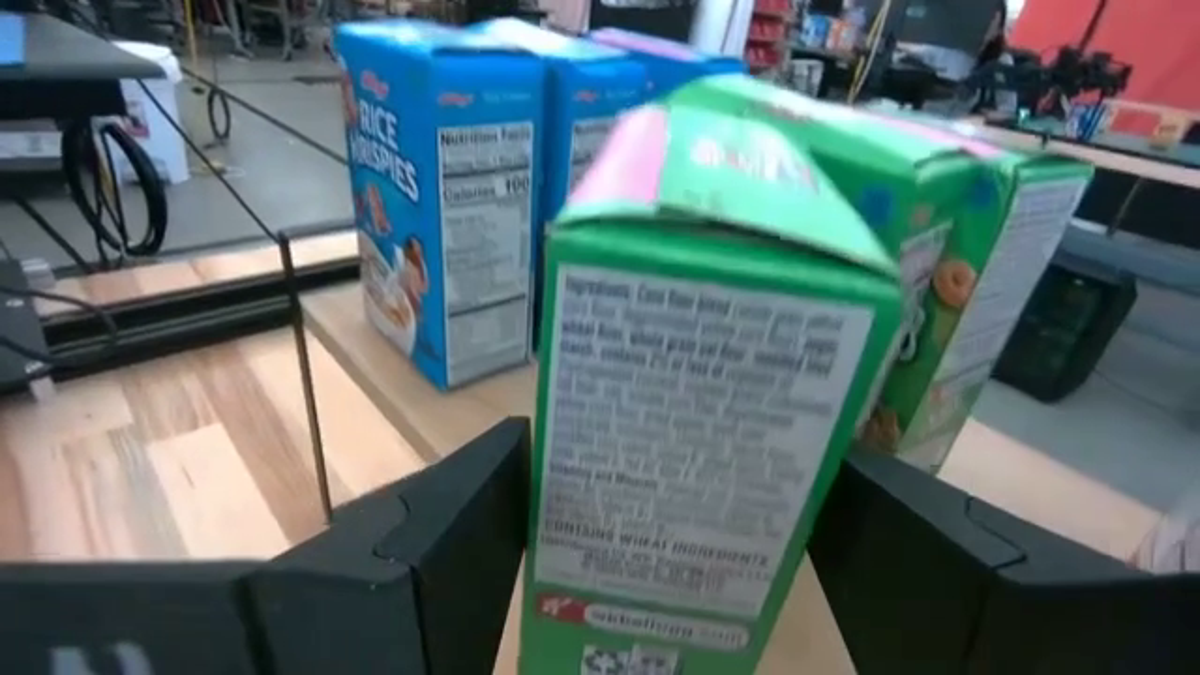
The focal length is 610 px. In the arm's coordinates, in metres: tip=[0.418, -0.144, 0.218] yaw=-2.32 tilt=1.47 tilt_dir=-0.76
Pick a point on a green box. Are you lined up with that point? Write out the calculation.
Green box: pixel (704, 377)
Where the gripper would land if lowered vertically: (666, 446)
Error right in the image ≈ 0.000 m
Error up in the image ≈ -0.018 m (measured in the arm's xy plane; from this camera angle, the point appears above the landing spot)
Image right, in the arm's axes = (cos(yaw), sin(yaw)) = (cos(-2.32), sin(-2.32)) = (-0.681, -0.732)
Image up, in the arm's axes = (-sin(yaw), cos(yaw)) = (0.732, -0.681)
Move = error right × image right + error up × image up = 0.000 × (-0.681, -0.732) + (-0.018) × (0.732, -0.681) = (-0.013, 0.012) m
Target = tip + move = (0.418, -0.144) + (-0.013, 0.012) = (0.405, -0.132) m
Length of the move = √((-0.013)² + 0.012²) = 0.018 m
Lined up (within 0.02 m)? 0.018 < 0.02, so yes
